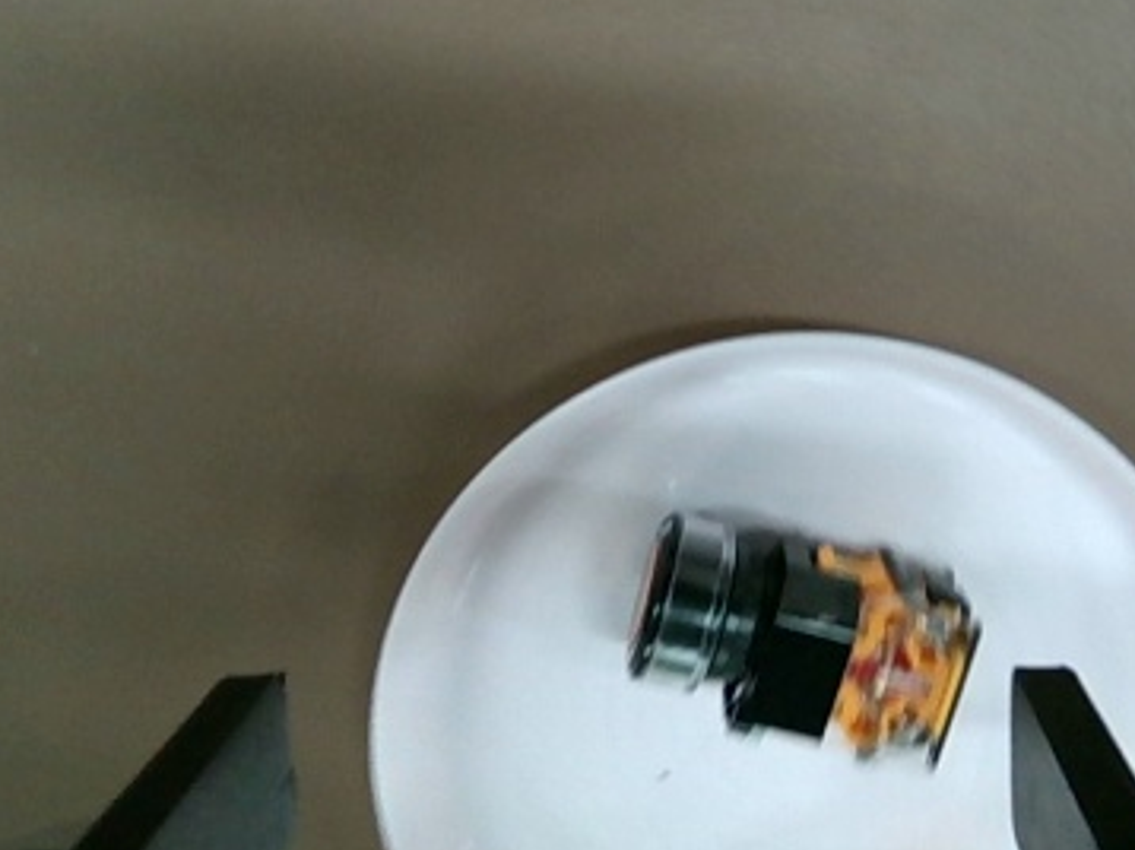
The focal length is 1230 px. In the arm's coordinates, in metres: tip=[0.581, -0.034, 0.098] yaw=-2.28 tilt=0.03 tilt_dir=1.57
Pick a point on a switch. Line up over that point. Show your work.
Switch: pixel (806, 639)
Going straight down, the gripper lands at: (683, 464)
Offset right in the image ≈ 0.025 m
Offset up in the image ≈ -0.027 m
Image right, in the arm's axes = (cos(yaw), sin(yaw)) = (cos(-2.28), sin(-2.28)) = (-0.651, -0.759)
Image up, in the arm's axes = (-sin(yaw), cos(yaw)) = (0.759, -0.651)
Move = offset right × image right + offset up × image up = 0.025 × (-0.651, -0.759) + (-0.027) × (0.759, -0.651) = (-0.037, -0.001) m
Goal = tip + move = (0.581, -0.034) + (-0.037, -0.001) = (0.544, -0.035) m
Length of the move = √((-0.037)² + (-0.001)²) = 0.037 m
Lined up before the move (within 0.02 m)? 0.037 ≥ 0.02, so no
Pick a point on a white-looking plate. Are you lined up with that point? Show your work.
White-looking plate: pixel (540, 762)
Going straight down, the gripper lands at: (683, 464)
Offset right in the image ≈ -0.034 m
Offset up in the image ≈ -0.070 m
Image right, in the arm's axes = (cos(yaw), sin(yaw)) = (cos(-2.28), sin(-2.28)) = (-0.651, -0.759)
Image up, in the arm's axes = (-sin(yaw), cos(yaw)) = (0.759, -0.651)
Move = offset right × image right + offset up × image up = -0.034 × (-0.651, -0.759) + (-0.070) × (0.759, -0.651) = (-0.031, 0.071) m
Goal = tip + move = (0.581, -0.034) + (-0.031, 0.071) = (0.550, 0.037) m
Length of the move = √((-0.031)² + 0.071²) = 0.077 m
Lined up (within 0.02 m)? 0.077 ≥ 0.02, so no
